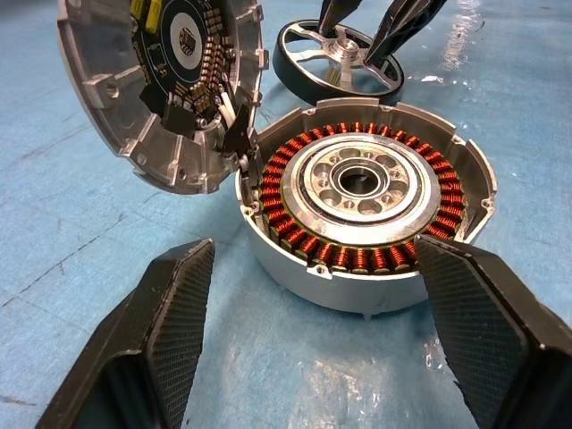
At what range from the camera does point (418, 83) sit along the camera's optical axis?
0.229 metres

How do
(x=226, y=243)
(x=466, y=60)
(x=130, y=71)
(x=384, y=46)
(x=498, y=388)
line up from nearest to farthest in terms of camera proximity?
(x=498, y=388)
(x=130, y=71)
(x=226, y=243)
(x=384, y=46)
(x=466, y=60)

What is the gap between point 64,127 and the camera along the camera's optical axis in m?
0.220

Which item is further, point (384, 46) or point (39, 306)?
point (384, 46)

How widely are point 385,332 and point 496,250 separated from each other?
0.199 feet

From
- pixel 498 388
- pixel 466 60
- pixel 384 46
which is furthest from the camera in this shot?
pixel 466 60

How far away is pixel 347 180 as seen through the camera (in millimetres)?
142

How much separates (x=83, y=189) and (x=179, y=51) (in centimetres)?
10.9

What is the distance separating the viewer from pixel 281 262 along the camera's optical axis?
0.118 metres

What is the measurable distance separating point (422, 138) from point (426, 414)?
4.23 inches

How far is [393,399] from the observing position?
0.358 ft

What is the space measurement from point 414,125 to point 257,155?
7.0 centimetres

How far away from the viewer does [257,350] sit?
0.398ft

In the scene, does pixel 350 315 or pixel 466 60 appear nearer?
pixel 350 315

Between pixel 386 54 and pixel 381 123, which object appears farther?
pixel 386 54

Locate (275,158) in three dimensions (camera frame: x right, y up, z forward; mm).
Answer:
(-4, 25, 150)

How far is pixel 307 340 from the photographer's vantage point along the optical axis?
12.3cm

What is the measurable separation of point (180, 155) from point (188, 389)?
0.063 metres

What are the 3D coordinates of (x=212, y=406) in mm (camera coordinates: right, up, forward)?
(-23, -60, 111)

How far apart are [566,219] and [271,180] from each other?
0.418 feet

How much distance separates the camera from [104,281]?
14.4 centimetres

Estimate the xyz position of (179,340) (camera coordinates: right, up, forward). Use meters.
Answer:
(-0.022, -0.025, 0.073)

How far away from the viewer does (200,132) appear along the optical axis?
116 mm
